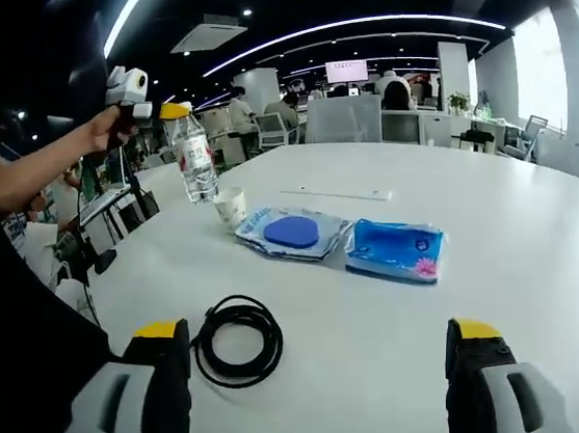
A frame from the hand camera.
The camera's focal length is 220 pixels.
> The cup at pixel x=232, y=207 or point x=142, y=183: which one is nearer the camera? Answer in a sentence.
The cup at pixel x=232, y=207 is closer.
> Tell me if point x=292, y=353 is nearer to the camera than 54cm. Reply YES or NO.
YES
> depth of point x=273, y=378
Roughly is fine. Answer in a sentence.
Its depth is about 19cm.
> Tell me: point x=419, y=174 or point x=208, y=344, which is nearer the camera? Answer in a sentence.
Point x=208, y=344 is nearer the lens.
